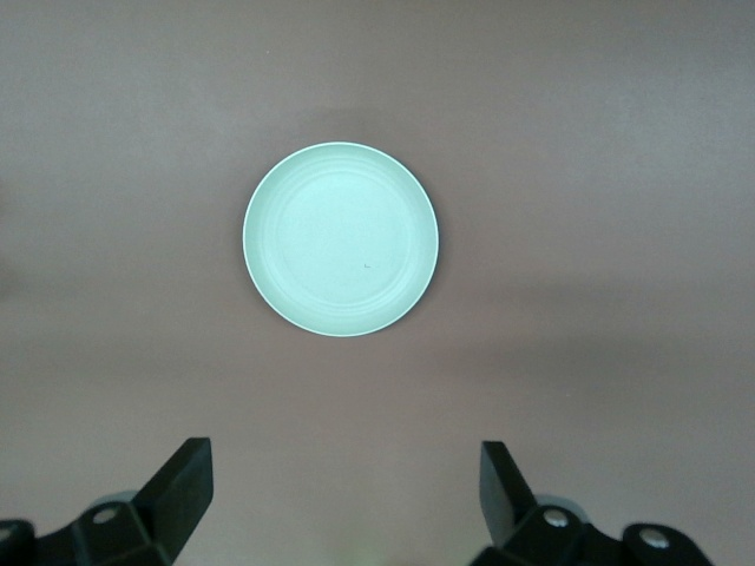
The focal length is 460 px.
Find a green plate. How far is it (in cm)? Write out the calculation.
Pixel: (342, 226)
Edges: (243, 239), (438, 239)
Apparent size = 438 - 243 = 195 px
Real size ≈ 22.7 cm
Depth = focal length × real size / apparent size = 460 × 22.7 / 195 = 53.5 cm
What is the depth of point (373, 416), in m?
0.603
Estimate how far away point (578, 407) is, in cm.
59.7
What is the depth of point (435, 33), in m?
0.499
